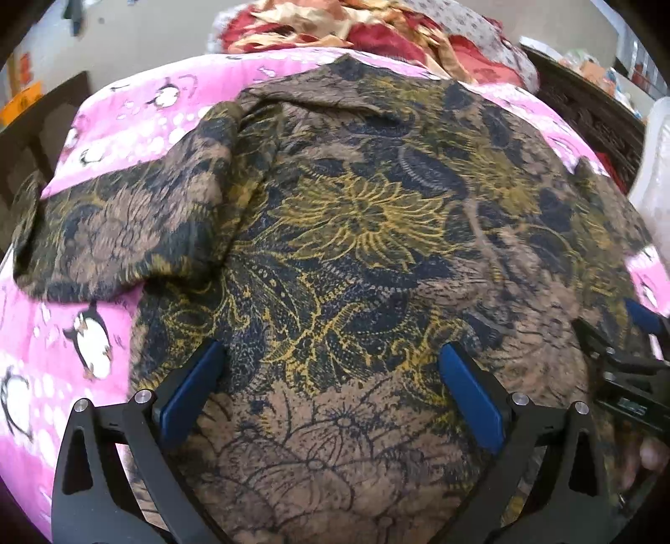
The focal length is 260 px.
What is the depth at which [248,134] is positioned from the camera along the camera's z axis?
19.3 cm

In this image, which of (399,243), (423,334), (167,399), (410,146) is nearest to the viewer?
(167,399)

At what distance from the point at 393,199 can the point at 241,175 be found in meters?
0.106

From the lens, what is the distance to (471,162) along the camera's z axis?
0.190 metres

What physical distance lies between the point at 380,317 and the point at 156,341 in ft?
0.366

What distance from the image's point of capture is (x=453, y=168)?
0.598 ft

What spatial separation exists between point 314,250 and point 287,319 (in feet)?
0.137

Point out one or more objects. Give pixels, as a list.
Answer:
- pink penguin-print bedcover [126, 116]

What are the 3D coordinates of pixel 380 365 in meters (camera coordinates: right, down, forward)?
(0.021, 0.040, 0.108)

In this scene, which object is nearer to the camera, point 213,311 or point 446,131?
point 213,311

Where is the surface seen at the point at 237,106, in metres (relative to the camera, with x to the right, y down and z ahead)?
(-0.077, -0.136, 0.167)

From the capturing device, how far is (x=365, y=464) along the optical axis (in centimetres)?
8.3

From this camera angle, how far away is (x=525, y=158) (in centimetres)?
20.9

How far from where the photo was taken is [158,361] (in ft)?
0.319

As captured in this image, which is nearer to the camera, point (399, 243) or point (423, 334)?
point (423, 334)

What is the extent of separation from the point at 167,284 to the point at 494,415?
156 millimetres

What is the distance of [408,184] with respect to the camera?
0.554 ft

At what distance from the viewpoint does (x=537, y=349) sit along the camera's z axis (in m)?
0.103
